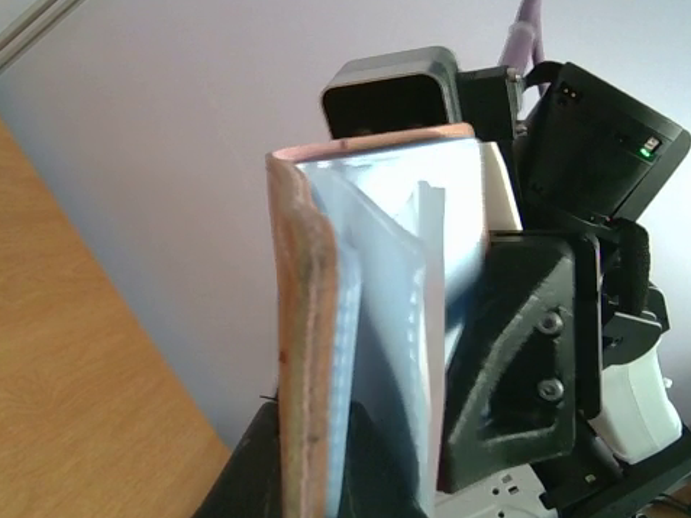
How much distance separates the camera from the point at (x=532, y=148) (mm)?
252 mm
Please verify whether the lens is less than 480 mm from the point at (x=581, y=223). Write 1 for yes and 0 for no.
1
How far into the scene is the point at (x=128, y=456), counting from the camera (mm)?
590 mm
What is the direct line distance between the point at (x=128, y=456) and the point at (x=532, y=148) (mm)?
526 mm
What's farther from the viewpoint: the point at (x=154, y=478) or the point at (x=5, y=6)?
the point at (x=5, y=6)
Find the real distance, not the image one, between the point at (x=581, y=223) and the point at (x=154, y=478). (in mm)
531 mm
